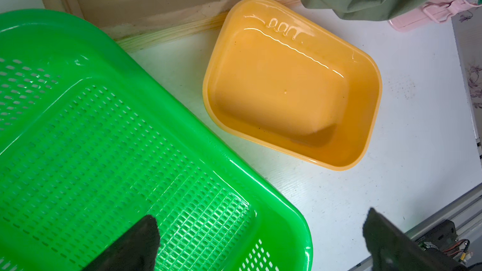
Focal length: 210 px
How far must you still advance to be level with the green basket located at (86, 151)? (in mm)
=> 145mm.
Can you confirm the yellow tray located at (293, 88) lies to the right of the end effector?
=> Yes.
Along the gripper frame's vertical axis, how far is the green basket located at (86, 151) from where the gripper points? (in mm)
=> Down by 76mm.
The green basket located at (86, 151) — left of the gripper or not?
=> Yes.
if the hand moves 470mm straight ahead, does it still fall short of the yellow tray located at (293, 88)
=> No.
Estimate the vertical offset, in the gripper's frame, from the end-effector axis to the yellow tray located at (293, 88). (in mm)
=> Down by 43mm.
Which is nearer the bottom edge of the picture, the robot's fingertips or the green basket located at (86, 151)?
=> The robot's fingertips.
